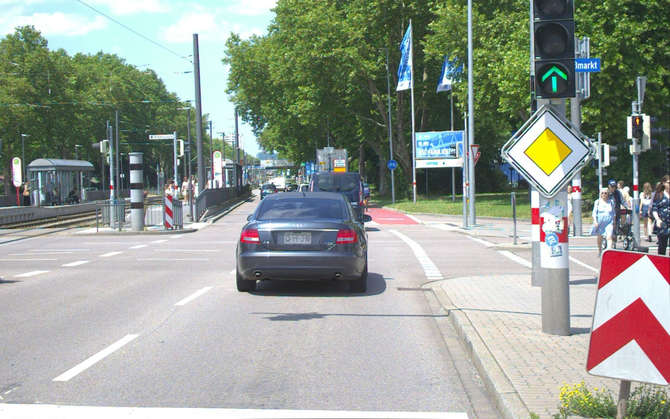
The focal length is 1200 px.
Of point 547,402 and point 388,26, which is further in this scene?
point 388,26

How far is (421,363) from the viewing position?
10524mm

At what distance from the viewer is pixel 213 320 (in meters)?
13.6

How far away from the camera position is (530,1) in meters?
64.4

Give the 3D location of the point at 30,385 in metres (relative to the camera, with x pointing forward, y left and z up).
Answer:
(9.16, 2.32, -1.37)

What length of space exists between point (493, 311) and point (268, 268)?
3116 mm

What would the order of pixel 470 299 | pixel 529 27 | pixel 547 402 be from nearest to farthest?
1. pixel 547 402
2. pixel 470 299
3. pixel 529 27

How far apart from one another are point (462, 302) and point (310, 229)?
7.30 feet

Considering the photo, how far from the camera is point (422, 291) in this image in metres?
17.6

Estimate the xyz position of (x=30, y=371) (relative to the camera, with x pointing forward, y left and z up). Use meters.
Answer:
(9.74, 2.46, -1.34)

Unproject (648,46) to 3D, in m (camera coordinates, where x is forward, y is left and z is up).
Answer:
(50.44, -13.32, 6.67)

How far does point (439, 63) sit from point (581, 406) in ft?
235

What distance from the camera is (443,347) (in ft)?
37.5

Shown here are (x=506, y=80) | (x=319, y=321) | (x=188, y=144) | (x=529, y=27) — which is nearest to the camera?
(x=319, y=321)

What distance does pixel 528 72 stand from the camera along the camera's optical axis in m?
53.7

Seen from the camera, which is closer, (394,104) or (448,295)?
(448,295)

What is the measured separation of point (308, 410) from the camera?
8362mm

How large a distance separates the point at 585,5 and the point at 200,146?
17489mm

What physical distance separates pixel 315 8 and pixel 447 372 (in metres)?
69.3

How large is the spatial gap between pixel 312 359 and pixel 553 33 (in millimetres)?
45130

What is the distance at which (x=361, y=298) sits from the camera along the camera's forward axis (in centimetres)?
1621

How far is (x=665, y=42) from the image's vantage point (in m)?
51.2

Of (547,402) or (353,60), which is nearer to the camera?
(547,402)
